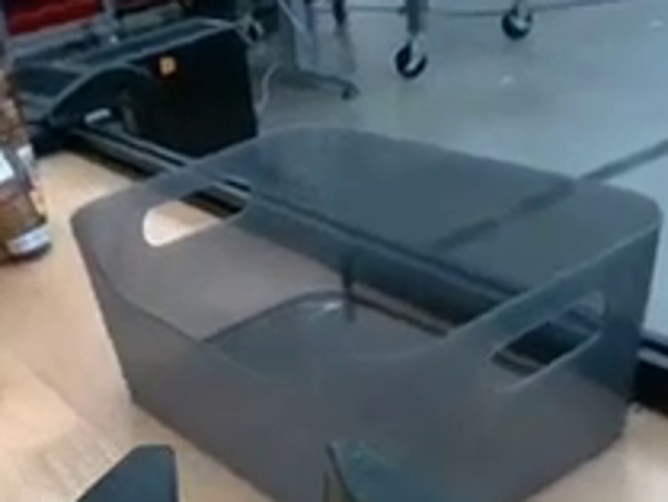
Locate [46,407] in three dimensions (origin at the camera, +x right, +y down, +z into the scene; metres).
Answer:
(-0.126, 0.069, 0.438)

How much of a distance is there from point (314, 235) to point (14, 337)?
0.159 m

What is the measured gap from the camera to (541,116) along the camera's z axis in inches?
130.02

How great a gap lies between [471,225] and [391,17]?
4.303 m

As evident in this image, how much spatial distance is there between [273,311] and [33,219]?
0.608 ft

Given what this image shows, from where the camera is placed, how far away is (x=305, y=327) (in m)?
0.481

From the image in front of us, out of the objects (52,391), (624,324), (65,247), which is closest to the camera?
(624,324)

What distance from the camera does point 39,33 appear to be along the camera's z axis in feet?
13.919

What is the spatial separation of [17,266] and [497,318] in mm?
359

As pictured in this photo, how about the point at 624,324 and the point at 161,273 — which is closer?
the point at 624,324

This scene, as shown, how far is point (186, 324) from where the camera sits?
464 mm

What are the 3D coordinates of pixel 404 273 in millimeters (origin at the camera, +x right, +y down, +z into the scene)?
(29, 11, 476)

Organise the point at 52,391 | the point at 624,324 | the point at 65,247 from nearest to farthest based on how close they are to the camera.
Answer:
the point at 624,324 → the point at 52,391 → the point at 65,247

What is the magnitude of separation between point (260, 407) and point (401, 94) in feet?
11.084

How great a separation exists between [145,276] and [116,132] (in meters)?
0.335

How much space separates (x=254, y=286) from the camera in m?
0.487

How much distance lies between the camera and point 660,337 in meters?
0.402

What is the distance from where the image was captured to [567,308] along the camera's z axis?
0.336 m

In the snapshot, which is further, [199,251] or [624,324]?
[199,251]

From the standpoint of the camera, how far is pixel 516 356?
1.183ft

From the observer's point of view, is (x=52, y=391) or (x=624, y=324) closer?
(x=624, y=324)

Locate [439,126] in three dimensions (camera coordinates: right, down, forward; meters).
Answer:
(0.305, -0.377, 3.308)

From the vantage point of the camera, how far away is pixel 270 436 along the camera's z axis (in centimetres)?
35.0
